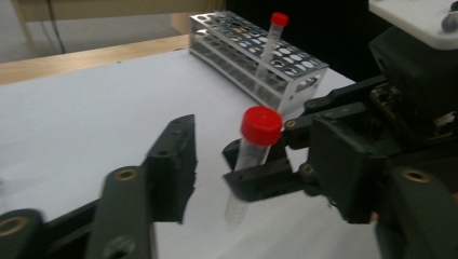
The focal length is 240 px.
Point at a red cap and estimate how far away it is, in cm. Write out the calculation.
Pixel: (261, 123)
Edges: (242, 122), (280, 129)
Span in pixels = sqrt((280 - 242)^2 + (129 - 122)^2) = 39 px
True span: about 2.0 cm
Depth = focal length * true span / span in pixels = 240 * 2.0 / 39 = 12.3 cm
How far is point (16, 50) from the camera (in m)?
1.556
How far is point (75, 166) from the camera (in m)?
0.249
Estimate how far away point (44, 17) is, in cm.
118.0
